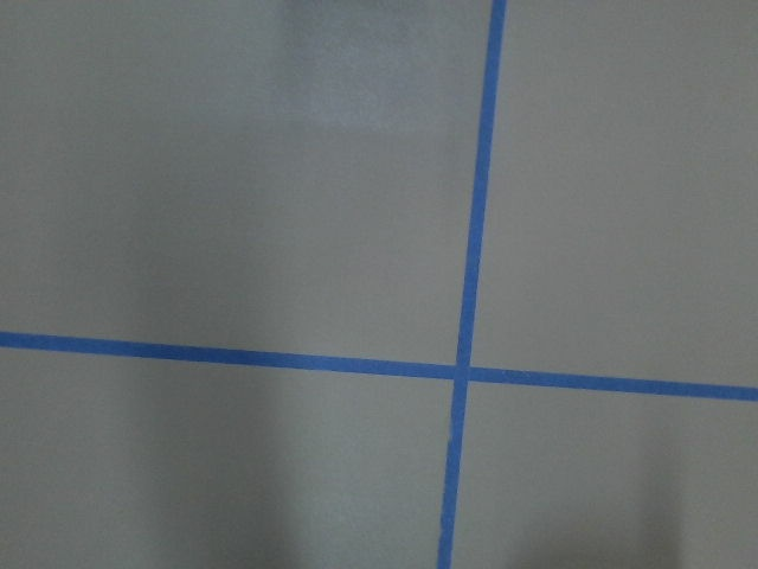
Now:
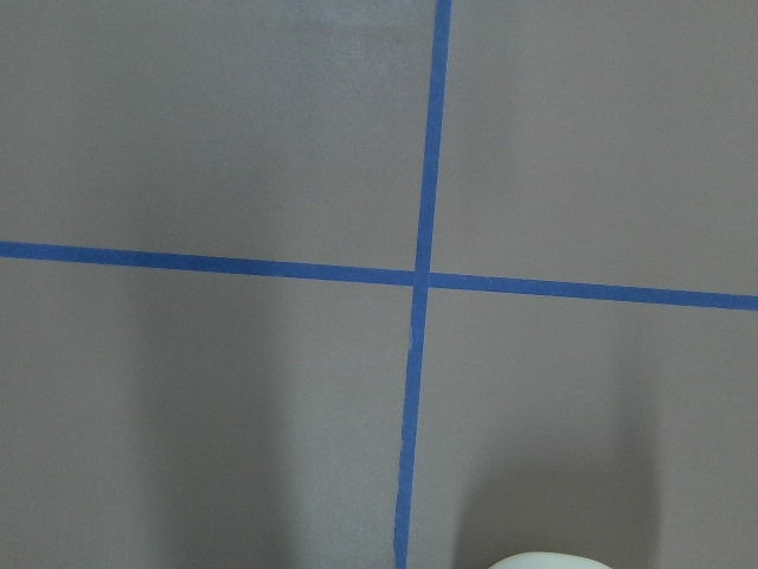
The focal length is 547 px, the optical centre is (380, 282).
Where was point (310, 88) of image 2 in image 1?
[360, 192]
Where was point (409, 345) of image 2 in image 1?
[449, 436]
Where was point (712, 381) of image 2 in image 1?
[733, 469]
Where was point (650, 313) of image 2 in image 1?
[676, 405]
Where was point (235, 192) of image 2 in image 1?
[286, 290]
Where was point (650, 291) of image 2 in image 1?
[676, 384]
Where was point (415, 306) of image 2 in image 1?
[455, 399]
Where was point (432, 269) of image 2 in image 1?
[472, 364]
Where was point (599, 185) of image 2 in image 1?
[630, 285]
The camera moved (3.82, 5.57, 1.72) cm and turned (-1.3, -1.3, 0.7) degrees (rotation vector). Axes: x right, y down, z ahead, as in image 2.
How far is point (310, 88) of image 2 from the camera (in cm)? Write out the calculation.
Match in image 1: (360, 192)
Lens distortion: small
With the camera's turn undone = (360, 192) rotated by (1.3, 1.3, -0.7) degrees = (371, 179)
Disparity in y = 179 - 88 = 91 px
Pixels from centre = 179 - 282 = -103 px
Depth = (focal length * move down - pixels from centre * move ahead) / disparity = (547 * 5.57 - (-103) * 1.72) / 91 = (3046.79 - (-177.16)) / 91 = 3223.95 / 91 = 35.4 cm
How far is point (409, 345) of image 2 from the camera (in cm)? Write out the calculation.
Match in image 1: (449, 436)
Lens distortion: small
With the camera's turn undone = (449, 436) rotated by (1.3, 1.3, -0.7) degrees = (463, 422)
Disparity in y = 422 - 345 = 77 px
Pixels from centre = 422 - 282 = 140 px
Depth = (focal length * move down - pixels from centre * move ahead) / disparity = (547 * 5.57 - 140 * 1.72) / 77 = (3046.79 - 240.8) / 77 = 2805.99 / 77 = 36.4 cm
